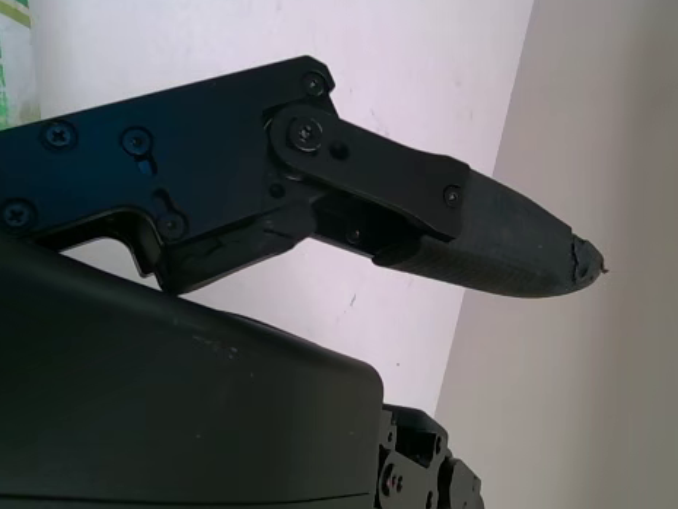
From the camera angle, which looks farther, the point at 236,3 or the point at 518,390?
the point at 518,390

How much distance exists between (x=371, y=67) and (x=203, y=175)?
0.994 feet

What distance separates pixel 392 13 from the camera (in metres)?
0.373

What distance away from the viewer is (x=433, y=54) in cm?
43.1

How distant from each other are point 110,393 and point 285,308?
25.7 cm

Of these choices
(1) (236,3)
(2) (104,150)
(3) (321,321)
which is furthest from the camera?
(3) (321,321)

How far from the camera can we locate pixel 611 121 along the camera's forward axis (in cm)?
58.6

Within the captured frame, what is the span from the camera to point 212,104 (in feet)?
0.256

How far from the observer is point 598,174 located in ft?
1.897

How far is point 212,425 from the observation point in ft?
0.229

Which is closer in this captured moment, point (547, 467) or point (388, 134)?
point (388, 134)

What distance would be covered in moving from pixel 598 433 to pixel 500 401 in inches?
3.55

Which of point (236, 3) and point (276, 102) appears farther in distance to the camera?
point (236, 3)

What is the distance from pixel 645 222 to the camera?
0.557 metres

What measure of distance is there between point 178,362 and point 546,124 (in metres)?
0.607

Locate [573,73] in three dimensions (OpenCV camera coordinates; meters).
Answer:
(0.255, -0.196, 0.607)

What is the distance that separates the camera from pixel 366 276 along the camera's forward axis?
390mm

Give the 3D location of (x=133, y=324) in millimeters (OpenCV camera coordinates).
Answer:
(-23, 8, 64)

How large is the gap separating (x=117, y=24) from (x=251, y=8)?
0.249 feet

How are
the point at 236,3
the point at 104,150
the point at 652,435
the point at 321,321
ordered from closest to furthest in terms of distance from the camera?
the point at 104,150 → the point at 236,3 → the point at 321,321 → the point at 652,435

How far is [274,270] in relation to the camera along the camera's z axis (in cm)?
30.6

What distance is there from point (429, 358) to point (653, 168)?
0.303 m

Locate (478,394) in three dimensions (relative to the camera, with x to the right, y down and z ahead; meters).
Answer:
(0.137, 0.137, 0.568)
